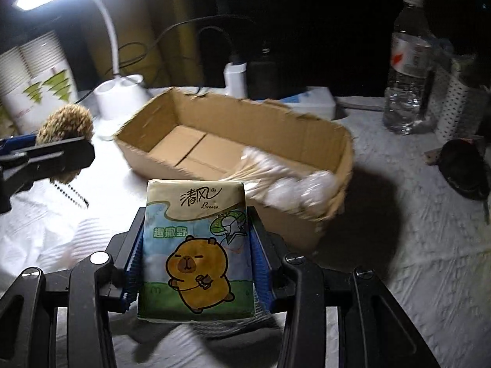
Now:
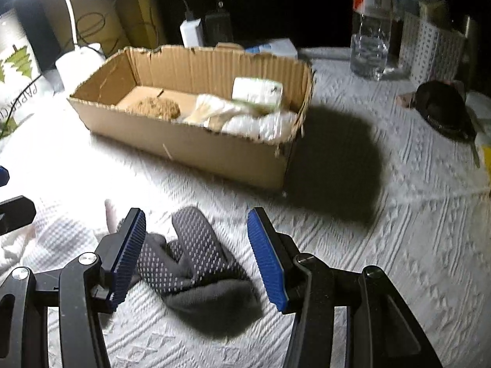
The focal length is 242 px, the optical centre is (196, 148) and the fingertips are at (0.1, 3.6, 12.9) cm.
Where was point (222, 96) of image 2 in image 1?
[266, 150]
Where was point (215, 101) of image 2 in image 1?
[261, 159]
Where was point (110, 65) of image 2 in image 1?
[154, 105]
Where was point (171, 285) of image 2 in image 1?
[217, 332]
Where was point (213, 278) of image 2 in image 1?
[252, 327]
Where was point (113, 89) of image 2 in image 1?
[156, 128]
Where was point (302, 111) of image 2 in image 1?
[341, 185]
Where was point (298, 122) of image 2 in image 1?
[339, 196]
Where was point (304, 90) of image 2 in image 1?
[341, 153]
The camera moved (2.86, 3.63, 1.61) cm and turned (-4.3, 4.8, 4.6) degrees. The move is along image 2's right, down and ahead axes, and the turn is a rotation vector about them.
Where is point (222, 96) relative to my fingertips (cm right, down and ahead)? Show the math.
Same point in image 1: (266, 150)
Lens distortion: small
With the camera's turn undone = (266, 150) rotated by (4.3, -4.8, -4.6) degrees = (244, 127)
Disparity in y = 127 - 96 = 31 px
Pixels from centre = 127 - 148 = -21 px
Depth = (focal length * move down - pixels from centre * move ahead) / disparity = (242 * 3.63 - (-21) * 1.61) / 31 = (878.46 - (-33.81)) / 31 = 912.27 / 31 = 29.4 cm
Right of the camera ≈ 3.3 cm
Down from the camera ≈ -6.5 cm
From the fingertips = (right, down, depth) - fingertips = (3.3, -6.5, 29.4) - (0.1, 3.6, 12.9) = (3.2, -10.1, 16.5) cm
Would closing now pinch that exact spot? no
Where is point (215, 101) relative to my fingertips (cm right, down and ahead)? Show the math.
Same point in image 1: (261, 159)
Lens distortion: small
With the camera's turn undone = (261, 159) rotated by (4.3, -4.8, -4.6) degrees = (240, 136)
Disparity in y = 136 - 101 = 35 px
Pixels from centre = 136 - 148 = -12 px
Depth = (focal length * move down - pixels from centre * move ahead) / disparity = (242 * 3.63 - (-12) * 1.61) / 35 = (878.46 - (-19.32)) / 35 = 897.78 / 35 = 25.7 cm
Right of the camera = (x - centre x) * depth / focal length = (215 - 196) * 25.7 / 242 = 2.0 cm
Down from the camera = (y - centre y) * depth / focal length = (101 - 148) * 25.7 / 242 = -5.0 cm
From the fingertips = (right, down, depth) - fingertips = (2.0, -5.0, 25.7) - (0.1, 3.6, 12.9) = (1.9, -8.6, 12.8) cm
Would closing now pinch that exact spot? no
